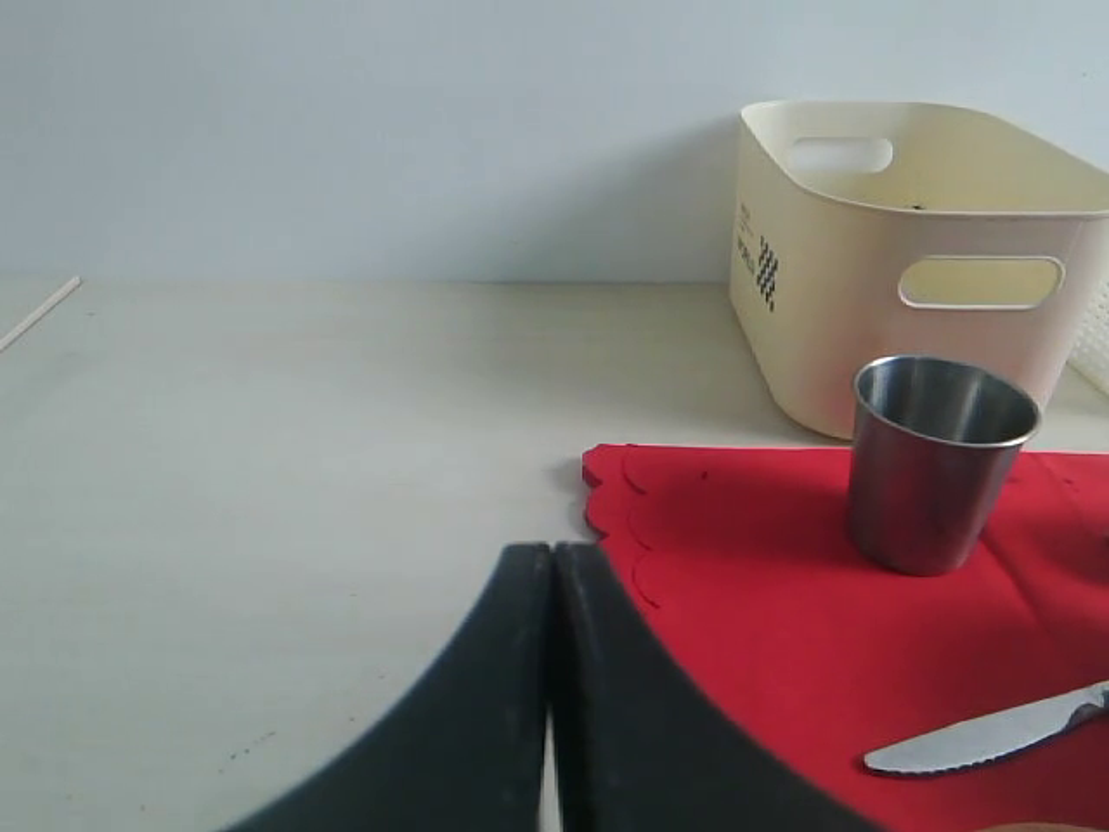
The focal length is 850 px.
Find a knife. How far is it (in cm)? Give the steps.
Pixel: (988, 737)
Edge pixels: (984, 716), (996, 758)
Apparent size = sqrt((996 - 984)^2 + (758 - 716)^2) = 44 px
True size: about 1.6 cm
Depth = focal length * true size / apparent size = 850 * 1.6 / 44 = 30.9 cm
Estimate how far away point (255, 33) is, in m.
0.610
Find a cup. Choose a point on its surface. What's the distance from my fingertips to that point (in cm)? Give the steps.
Where the fingertips would meet: pixel (563, 604), depth: about 12.0 cm
Cup: pixel (926, 467), depth: about 36.2 cm
Forward = object depth - fingertip depth = 36.2 - 12.0 = 24.2 cm
Right of the fingertips: about 15.6 cm
Down from the fingertips: about 0.6 cm
Straight-line distance = sqrt(forward^2 + right^2 + down^2) = sqrt(24.2^2 + 15.6^2 + 0.6^2) = 28.8 cm
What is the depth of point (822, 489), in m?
0.453
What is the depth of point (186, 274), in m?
0.698
